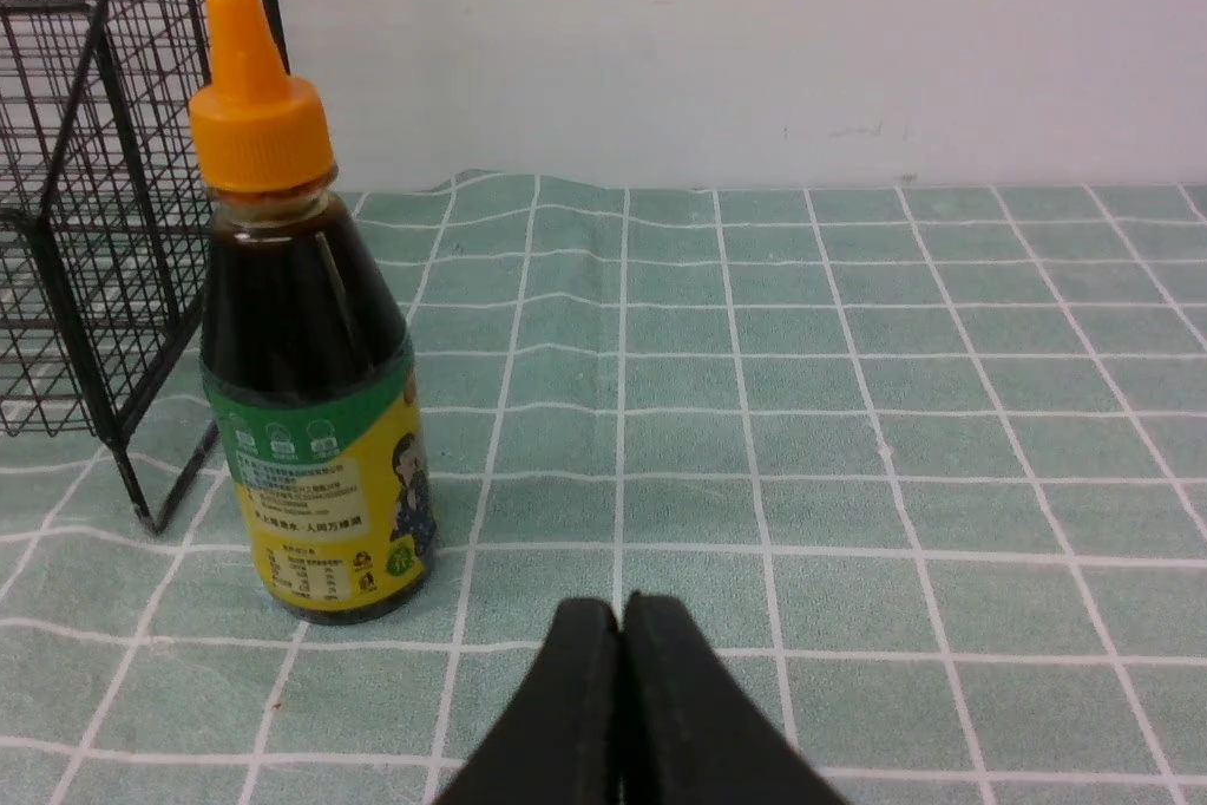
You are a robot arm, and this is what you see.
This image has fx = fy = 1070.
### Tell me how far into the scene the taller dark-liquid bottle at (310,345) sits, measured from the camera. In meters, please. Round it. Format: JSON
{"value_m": 0.27}

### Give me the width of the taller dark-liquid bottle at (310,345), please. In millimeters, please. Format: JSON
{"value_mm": 46}

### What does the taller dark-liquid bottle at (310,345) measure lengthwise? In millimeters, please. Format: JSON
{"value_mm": 168}

